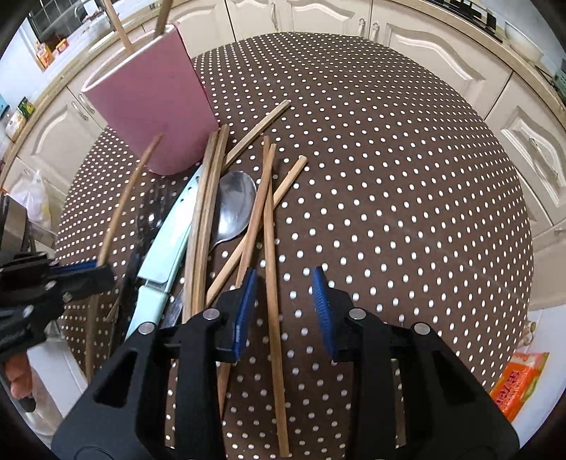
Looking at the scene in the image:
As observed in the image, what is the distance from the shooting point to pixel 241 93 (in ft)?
0.64

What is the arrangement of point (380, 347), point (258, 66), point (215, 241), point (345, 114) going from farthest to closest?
point (258, 66) → point (345, 114) → point (215, 241) → point (380, 347)

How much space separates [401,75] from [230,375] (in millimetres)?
330

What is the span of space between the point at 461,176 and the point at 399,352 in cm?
15.8

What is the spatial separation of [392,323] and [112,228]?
0.18 meters

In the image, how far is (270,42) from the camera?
244 mm

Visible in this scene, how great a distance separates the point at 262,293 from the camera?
124 millimetres

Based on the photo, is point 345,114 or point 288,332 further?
point 345,114

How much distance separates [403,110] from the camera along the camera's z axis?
16.9cm

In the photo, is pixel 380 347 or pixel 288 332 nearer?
pixel 380 347

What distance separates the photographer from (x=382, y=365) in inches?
1.93

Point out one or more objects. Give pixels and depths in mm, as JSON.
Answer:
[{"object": "dotted brown tablecloth", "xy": [389, 177], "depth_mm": 144}]

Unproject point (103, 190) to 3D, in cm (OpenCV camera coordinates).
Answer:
(-18.9, -3.0, 16.9)

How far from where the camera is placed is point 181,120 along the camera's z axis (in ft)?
0.45

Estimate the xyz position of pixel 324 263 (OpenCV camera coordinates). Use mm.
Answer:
(24, 26, 128)

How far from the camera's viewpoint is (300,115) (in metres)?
0.17

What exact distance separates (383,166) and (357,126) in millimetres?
42

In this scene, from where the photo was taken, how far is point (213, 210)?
5.41 inches
